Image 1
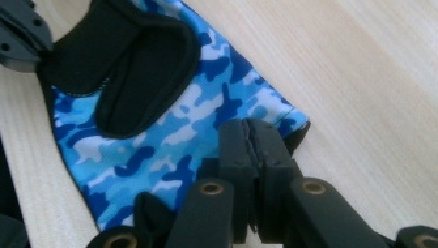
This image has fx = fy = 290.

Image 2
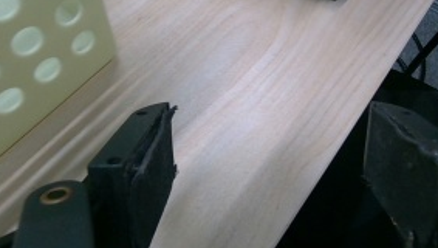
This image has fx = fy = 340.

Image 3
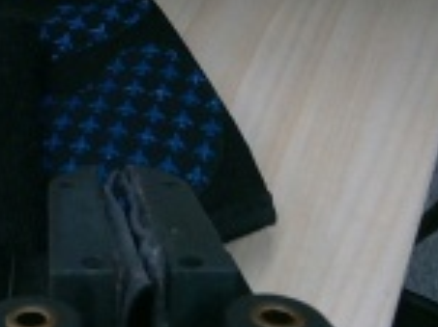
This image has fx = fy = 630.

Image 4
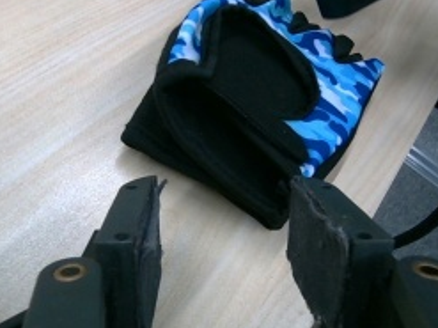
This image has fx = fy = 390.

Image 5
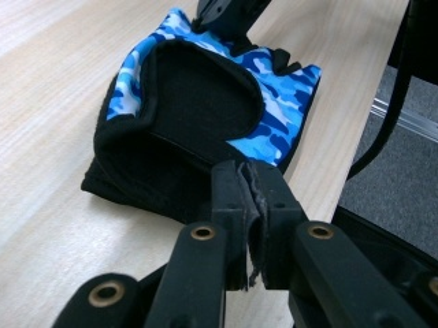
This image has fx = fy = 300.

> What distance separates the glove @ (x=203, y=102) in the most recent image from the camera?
130 millimeters
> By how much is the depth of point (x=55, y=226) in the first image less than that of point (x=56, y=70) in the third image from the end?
26 millimeters
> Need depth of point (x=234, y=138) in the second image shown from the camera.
131 millimeters
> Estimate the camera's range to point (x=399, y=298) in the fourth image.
66 millimeters
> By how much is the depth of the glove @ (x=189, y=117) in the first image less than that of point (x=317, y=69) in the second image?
31 millimeters
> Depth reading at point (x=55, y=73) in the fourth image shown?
156 millimeters
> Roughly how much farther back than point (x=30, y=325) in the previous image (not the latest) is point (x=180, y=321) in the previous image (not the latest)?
67 millimeters
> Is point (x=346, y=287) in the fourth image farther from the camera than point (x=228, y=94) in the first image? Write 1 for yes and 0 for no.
0
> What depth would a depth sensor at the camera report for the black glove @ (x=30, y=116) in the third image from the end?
137 millimeters
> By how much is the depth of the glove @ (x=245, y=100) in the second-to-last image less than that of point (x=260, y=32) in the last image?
60 millimeters
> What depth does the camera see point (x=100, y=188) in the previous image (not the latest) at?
136 millimeters
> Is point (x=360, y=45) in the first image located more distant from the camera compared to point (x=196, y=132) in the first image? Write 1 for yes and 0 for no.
1
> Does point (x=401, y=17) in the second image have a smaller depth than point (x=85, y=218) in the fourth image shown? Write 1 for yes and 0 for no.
0
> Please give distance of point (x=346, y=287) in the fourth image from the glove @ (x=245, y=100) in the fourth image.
86 millimeters
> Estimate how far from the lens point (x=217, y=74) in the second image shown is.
143 millimeters
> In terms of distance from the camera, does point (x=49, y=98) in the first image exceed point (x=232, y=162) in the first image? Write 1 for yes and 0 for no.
1
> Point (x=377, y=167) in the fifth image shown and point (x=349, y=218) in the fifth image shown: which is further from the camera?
point (x=377, y=167) in the fifth image shown
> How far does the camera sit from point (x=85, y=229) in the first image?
123 millimeters
